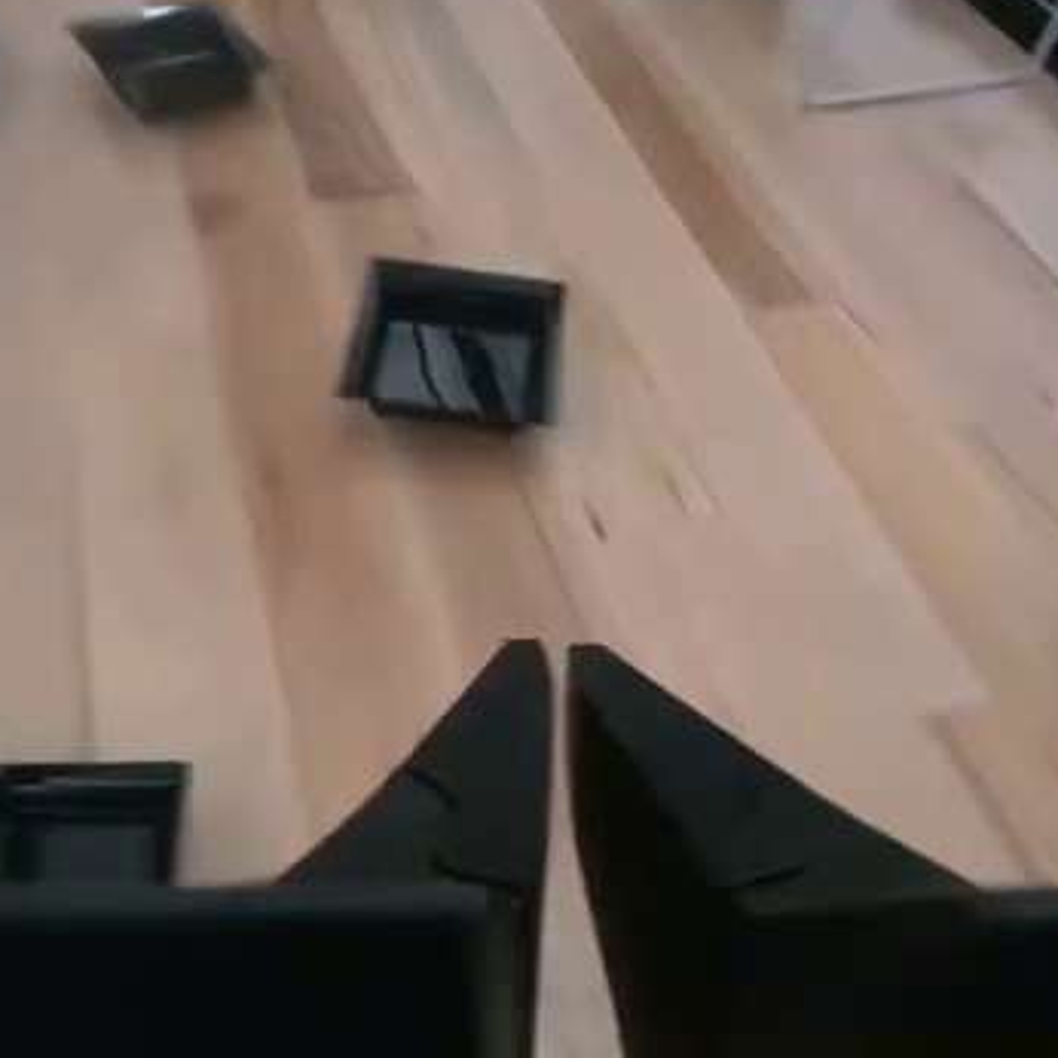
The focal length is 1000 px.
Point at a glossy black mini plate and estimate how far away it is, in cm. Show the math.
Pixel: (457, 328)
Opposite edges: (356, 332), (556, 359)
Size in pixels = √((556 - 356)² + (359 - 332)²) = 202 px
True size ≈ 6.2 cm
Depth = focal length · true size / size in pixels = 1000 · 6.2 / 202 = 30.7 cm
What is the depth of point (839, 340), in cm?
33.8
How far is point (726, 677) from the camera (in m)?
0.255
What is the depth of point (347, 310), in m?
0.326
